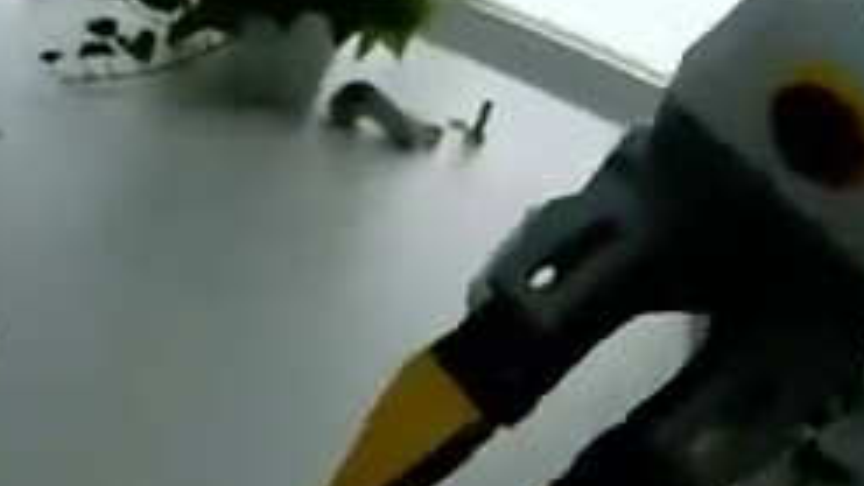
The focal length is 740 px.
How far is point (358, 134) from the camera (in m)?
0.916
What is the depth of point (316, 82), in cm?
93.7
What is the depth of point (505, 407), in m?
0.158
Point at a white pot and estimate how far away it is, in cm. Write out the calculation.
Location: (271, 64)
Edge pixels: (224, 49), (327, 69)
Span in the image = √((327 − 224)² + (69 − 49)²) = 105 px
True span ≈ 13.2 cm
Depth = focal length × true span / span in the image = 740 × 13.2 / 105 = 93.0 cm
